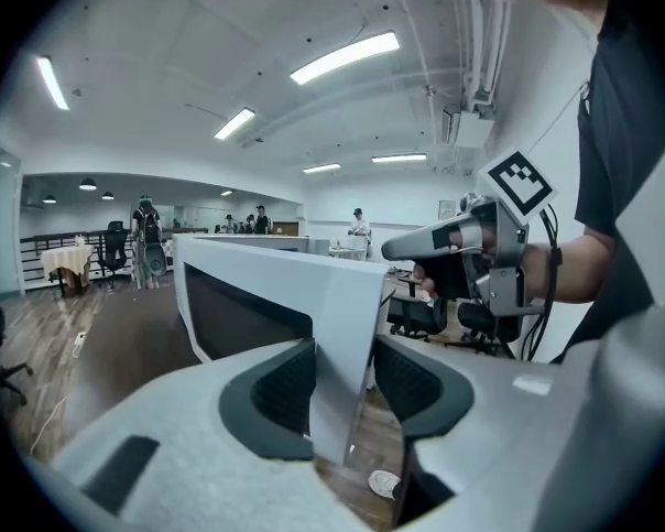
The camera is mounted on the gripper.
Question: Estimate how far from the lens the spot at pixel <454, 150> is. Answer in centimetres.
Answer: 274

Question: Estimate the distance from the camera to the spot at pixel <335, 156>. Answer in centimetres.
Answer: 452

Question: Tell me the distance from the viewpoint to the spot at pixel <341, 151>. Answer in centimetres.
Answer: 415

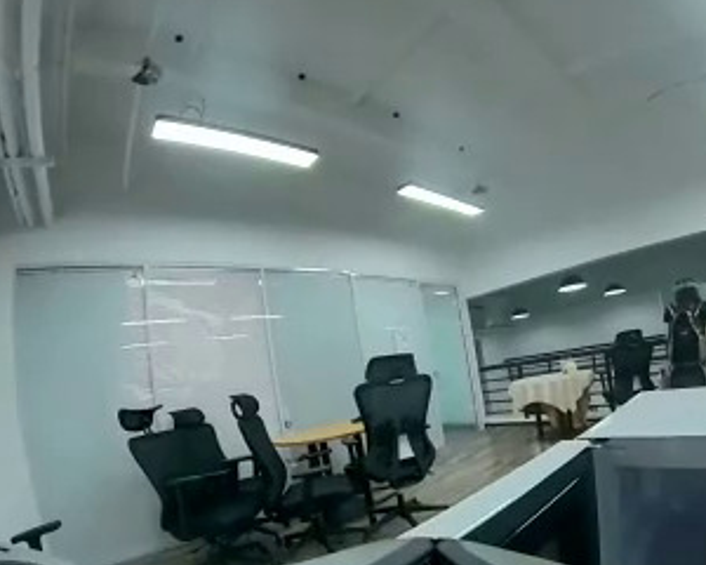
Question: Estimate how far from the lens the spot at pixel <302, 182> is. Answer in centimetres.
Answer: 440

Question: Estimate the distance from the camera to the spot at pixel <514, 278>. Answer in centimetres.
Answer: 498

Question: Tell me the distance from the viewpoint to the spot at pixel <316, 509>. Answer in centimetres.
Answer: 191

